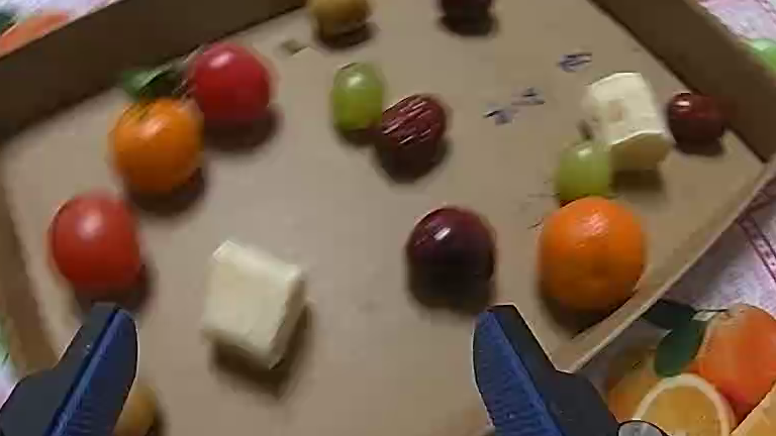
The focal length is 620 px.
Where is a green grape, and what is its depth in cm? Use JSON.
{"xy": [361, 88], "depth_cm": 23.3}
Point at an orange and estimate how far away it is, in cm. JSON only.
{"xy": [590, 247], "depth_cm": 17.6}
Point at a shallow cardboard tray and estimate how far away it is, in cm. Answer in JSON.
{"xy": [372, 402], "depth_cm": 17.7}
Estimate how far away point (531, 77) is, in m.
0.257
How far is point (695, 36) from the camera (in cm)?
24.2
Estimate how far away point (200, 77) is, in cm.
22.8
